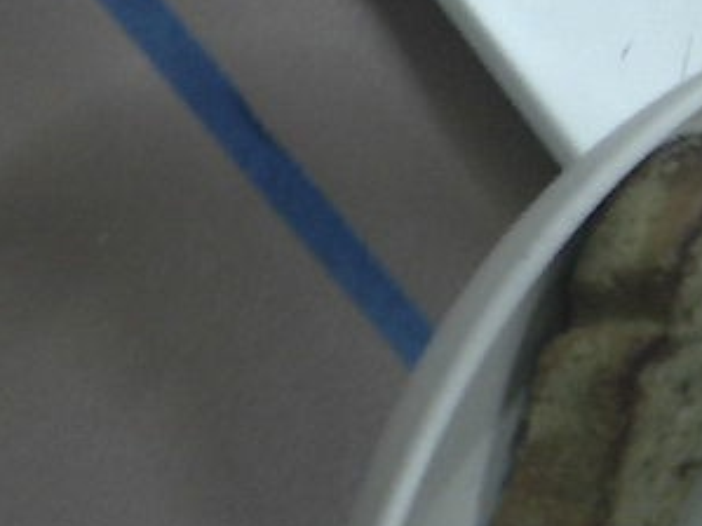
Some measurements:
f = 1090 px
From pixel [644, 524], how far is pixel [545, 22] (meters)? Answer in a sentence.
Taking depth into account, pixel [644, 524] and pixel [545, 22] are 0.117 meters apart.
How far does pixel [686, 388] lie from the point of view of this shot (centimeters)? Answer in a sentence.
Pixel [686, 388] lies at roughly 15.7 centimeters from the camera.
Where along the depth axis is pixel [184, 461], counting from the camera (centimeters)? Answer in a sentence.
In this image, the depth of pixel [184, 461] is roughly 21.1 centimeters.
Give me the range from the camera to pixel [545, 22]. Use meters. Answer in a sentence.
The camera is separated from pixel [545, 22] by 0.236 meters.
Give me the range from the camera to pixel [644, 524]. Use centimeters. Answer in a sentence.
From the viewpoint of this photo, pixel [644, 524] is 15.7 centimeters away.
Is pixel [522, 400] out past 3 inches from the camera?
Yes
